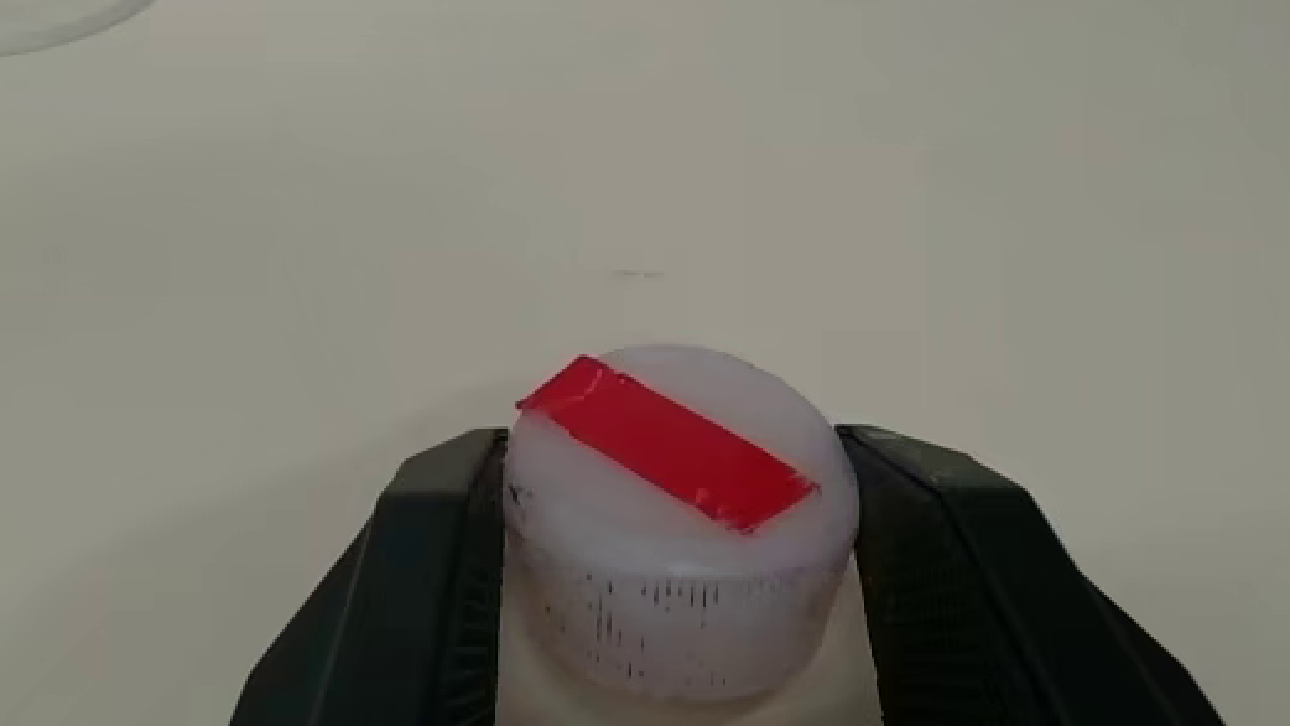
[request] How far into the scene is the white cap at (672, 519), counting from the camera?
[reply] 0.086m
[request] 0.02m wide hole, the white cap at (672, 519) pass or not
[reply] No
